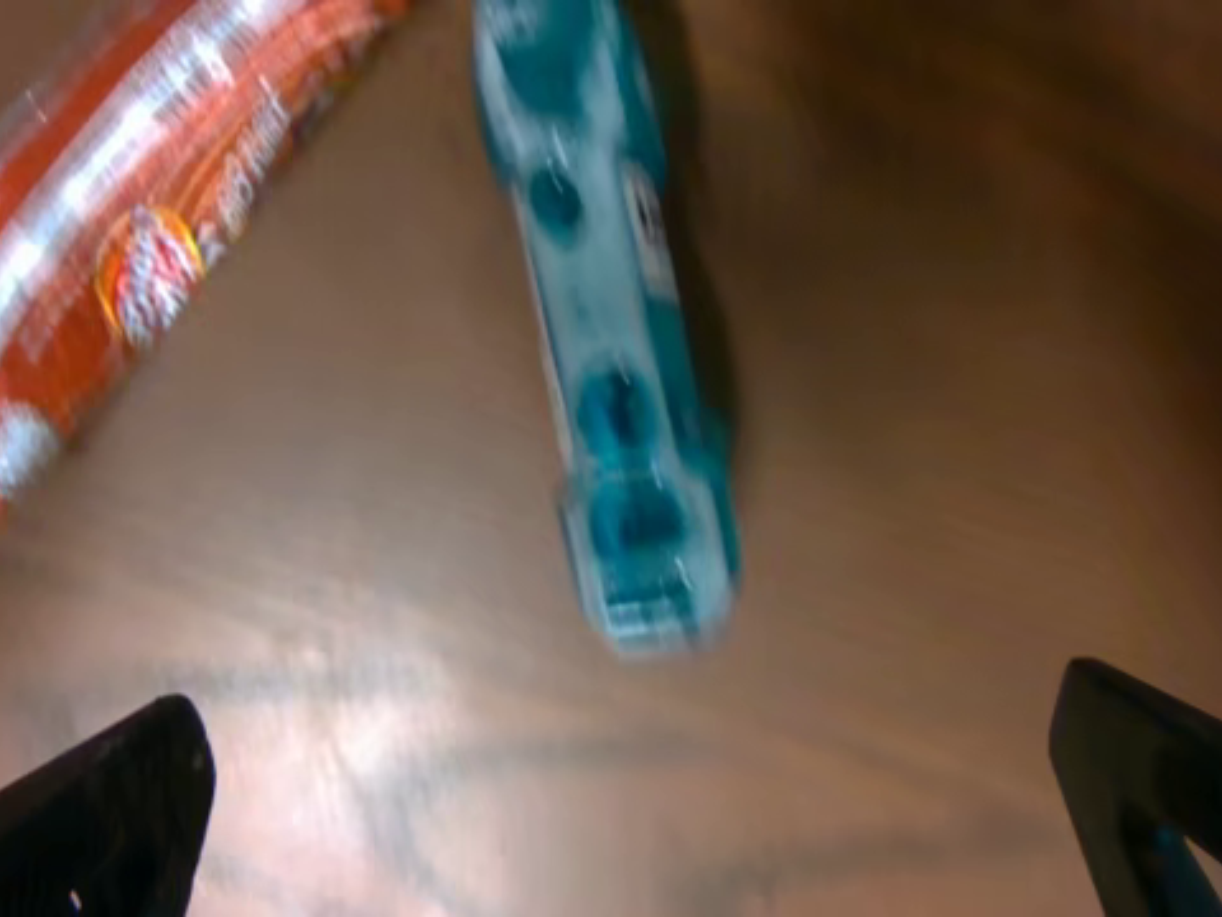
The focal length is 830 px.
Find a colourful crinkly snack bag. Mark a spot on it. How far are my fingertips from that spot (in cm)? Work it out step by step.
Where the fingertips would meet: pixel (609, 758), depth ≈ 9.5 cm
Colourful crinkly snack bag: pixel (90, 212), depth ≈ 19.7 cm
Ahead = object depth - fingertip depth = 19.7 - 9.5 = 10.2 cm
Right of the fingertips ≈ -12.5 cm
Down from the fingertips ≈ -9.3 cm
Straight-line distance = sqrt(ahead^2 + right^2 + down^2) = sqrt(10.2^2 + (-12.5)^2 + (-9.3)^2) = 18.6 cm
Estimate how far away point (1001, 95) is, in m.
0.232
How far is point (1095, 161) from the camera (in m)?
0.234
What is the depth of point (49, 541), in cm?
22.4
